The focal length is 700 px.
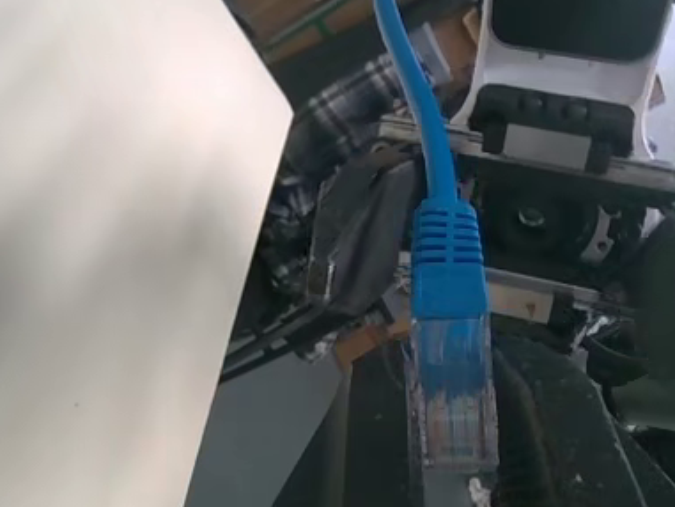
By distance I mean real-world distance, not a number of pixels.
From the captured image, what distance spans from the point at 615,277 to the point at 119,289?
0.627 ft

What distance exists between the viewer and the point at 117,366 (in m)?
0.256

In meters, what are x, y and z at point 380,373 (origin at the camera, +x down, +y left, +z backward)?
(0.015, -0.005, -0.084)

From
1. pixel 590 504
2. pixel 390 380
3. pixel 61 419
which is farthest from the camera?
pixel 61 419

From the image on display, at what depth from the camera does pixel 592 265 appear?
0.552 feet

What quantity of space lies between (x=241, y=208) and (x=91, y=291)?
0.582ft

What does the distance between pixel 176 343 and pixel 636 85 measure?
0.207m

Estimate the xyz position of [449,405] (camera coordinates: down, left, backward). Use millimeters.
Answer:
(19, -14, -86)

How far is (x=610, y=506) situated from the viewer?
0.061 m

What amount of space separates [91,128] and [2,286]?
0.115 metres

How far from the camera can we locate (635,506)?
0.061 meters

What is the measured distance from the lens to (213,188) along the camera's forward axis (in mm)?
409

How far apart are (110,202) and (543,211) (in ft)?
0.659

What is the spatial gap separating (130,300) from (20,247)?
0.050 m

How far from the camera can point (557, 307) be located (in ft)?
0.560

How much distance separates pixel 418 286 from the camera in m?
0.098

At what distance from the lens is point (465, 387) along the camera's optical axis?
0.285 feet

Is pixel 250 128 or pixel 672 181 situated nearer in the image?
pixel 672 181

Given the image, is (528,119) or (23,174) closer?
(528,119)

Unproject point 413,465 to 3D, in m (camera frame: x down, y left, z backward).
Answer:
(0.021, -0.008, -0.067)

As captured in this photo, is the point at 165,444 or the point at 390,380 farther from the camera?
the point at 165,444

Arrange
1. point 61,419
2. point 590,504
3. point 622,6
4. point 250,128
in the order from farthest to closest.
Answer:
point 250,128 → point 61,419 → point 622,6 → point 590,504

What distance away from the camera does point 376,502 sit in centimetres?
6.3
